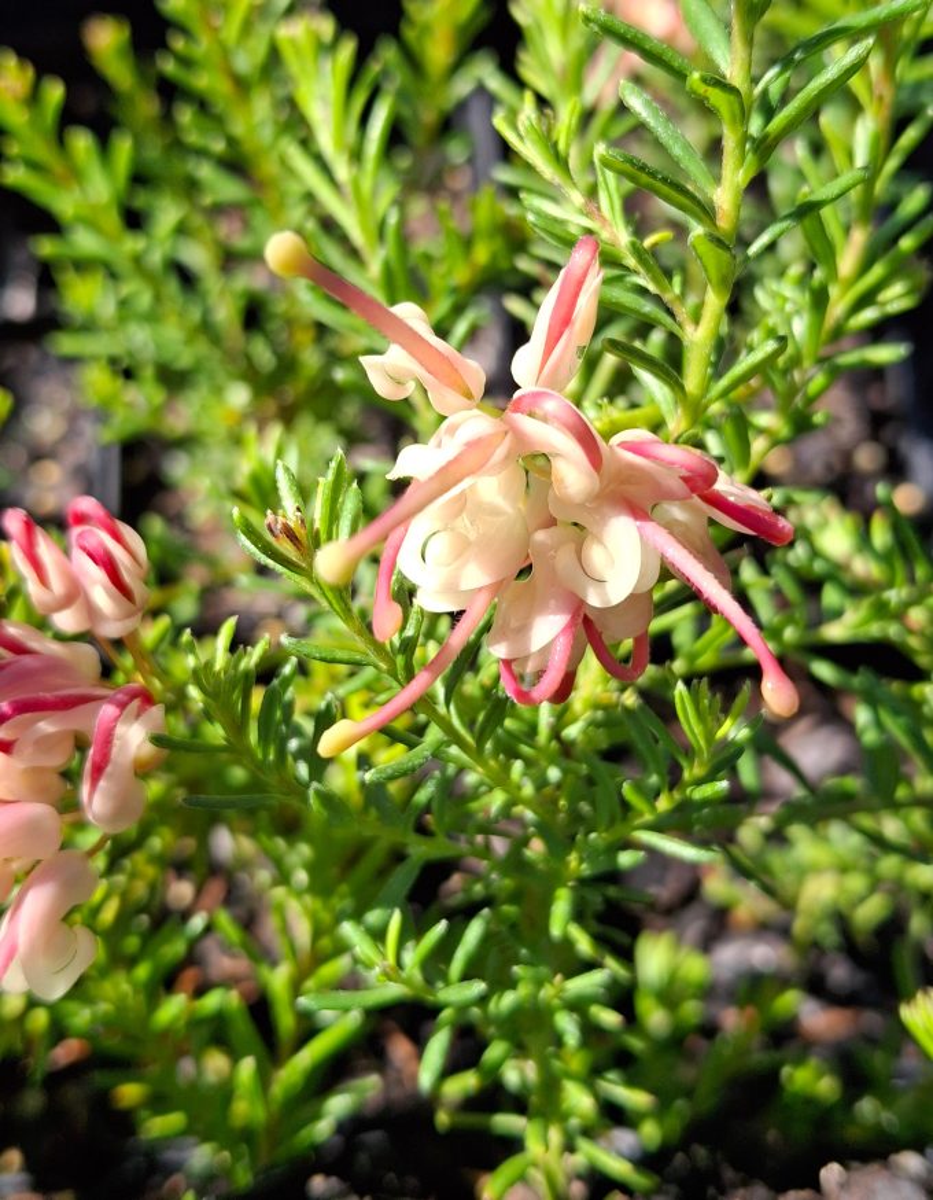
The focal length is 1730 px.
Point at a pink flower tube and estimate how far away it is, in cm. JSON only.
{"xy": [121, 758], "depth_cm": 12.2}
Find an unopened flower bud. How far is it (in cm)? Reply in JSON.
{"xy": [107, 567], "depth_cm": 12.2}
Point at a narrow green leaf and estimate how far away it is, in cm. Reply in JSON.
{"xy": [804, 106], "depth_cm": 10.9}
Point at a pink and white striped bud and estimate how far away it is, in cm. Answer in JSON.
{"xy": [563, 323], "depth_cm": 10.5}
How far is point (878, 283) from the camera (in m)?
0.143
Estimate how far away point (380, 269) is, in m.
0.160
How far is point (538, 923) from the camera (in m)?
0.150
